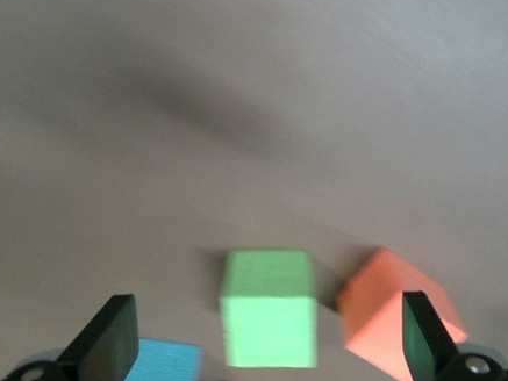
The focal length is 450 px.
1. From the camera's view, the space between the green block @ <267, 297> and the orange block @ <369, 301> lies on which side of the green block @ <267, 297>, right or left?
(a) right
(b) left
a
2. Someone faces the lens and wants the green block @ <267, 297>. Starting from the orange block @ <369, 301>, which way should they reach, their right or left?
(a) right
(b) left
a
